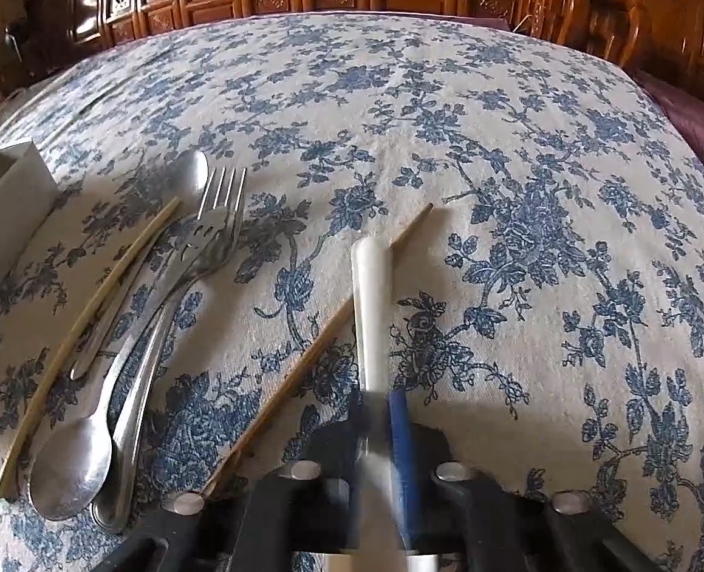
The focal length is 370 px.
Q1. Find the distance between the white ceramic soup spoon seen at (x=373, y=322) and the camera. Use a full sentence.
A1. The camera depth at the white ceramic soup spoon seen at (x=373, y=322) is 13.9 cm.

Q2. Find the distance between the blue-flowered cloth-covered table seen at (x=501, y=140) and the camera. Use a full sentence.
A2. The camera depth at the blue-flowered cloth-covered table seen at (x=501, y=140) is 22.8 cm.

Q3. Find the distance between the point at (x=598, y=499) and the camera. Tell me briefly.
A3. The camera depth at the point at (x=598, y=499) is 9.8 cm.

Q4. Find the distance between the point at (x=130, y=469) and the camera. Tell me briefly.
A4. The camera depth at the point at (x=130, y=469) is 11.2 cm.

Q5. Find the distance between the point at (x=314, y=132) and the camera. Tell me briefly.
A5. The camera depth at the point at (x=314, y=132) is 23.8 cm.

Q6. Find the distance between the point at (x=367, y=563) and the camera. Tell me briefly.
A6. The camera depth at the point at (x=367, y=563) is 9.5 cm.

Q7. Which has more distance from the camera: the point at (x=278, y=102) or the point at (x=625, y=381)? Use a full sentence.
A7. Looking at the point at (x=625, y=381) and the point at (x=278, y=102), the one further back is the point at (x=278, y=102).

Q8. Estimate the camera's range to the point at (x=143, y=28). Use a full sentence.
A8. The z-distance from the camera to the point at (x=143, y=28) is 105.9 cm.

